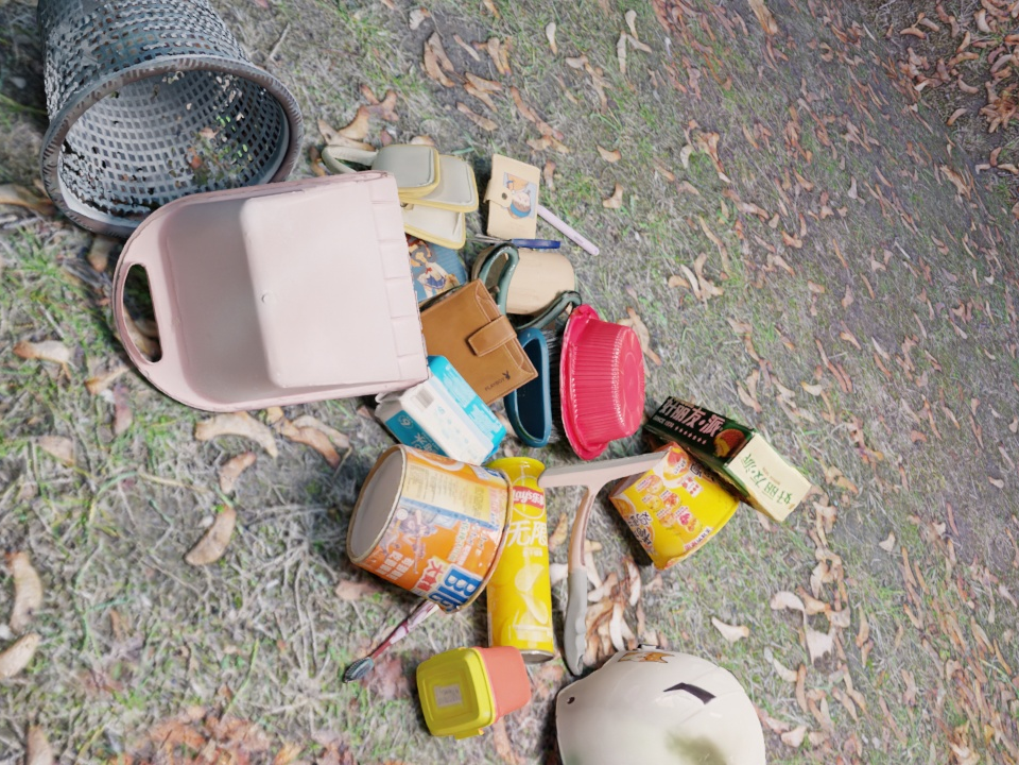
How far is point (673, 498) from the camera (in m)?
1.157
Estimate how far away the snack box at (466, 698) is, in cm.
94.0
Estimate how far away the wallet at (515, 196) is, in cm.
128.9
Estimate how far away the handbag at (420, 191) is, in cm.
110.7
